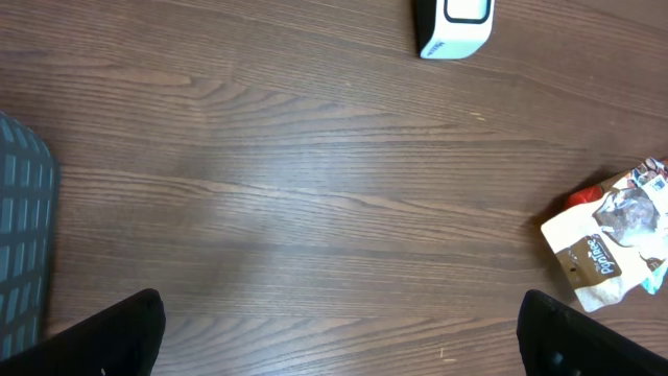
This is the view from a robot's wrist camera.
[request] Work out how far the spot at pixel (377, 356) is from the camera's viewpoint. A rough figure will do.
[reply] 45 centimetres
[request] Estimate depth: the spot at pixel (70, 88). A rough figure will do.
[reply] 37 centimetres
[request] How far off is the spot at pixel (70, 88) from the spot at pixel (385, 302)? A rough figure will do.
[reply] 46 centimetres
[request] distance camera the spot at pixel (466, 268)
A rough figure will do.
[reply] 50 centimetres
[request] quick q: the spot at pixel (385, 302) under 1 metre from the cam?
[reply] yep
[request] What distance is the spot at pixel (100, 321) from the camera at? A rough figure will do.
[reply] 7 centimetres
